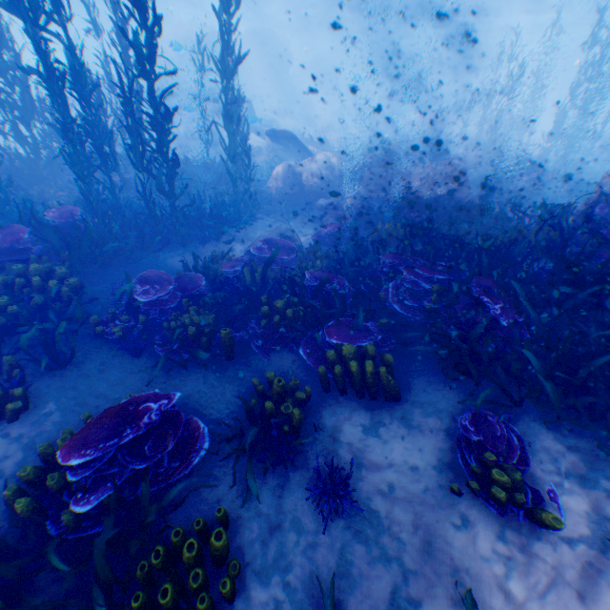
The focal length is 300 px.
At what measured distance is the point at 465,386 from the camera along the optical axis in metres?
4.32

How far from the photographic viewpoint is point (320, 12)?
128ft

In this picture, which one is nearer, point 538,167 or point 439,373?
point 439,373

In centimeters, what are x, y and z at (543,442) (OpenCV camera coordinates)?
(278, 160, 355)

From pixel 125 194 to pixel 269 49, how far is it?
112ft

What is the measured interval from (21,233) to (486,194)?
19.0 metres

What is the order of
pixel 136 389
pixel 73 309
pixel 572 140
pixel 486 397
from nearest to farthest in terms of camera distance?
pixel 486 397 < pixel 136 389 < pixel 73 309 < pixel 572 140

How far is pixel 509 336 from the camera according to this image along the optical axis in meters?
4.39

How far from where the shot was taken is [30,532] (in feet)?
10.4

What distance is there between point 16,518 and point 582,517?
5754 millimetres

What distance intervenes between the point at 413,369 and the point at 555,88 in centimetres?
5729

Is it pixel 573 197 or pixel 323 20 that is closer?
pixel 573 197

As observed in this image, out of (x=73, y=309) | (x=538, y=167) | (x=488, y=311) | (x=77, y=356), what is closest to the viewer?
(x=488, y=311)

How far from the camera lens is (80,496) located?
3.11m

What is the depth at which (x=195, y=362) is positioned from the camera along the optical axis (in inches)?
205

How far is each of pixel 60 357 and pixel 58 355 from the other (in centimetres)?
6

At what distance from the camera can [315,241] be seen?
398 inches

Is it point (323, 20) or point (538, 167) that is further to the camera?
point (323, 20)

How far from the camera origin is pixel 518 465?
3.28 metres

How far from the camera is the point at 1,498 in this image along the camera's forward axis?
3514mm

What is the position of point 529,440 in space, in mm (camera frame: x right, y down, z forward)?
(2648, 1602, 3598)

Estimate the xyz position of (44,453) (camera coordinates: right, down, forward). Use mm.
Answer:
(-2891, 1644, 3383)

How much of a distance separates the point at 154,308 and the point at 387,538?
5773 mm
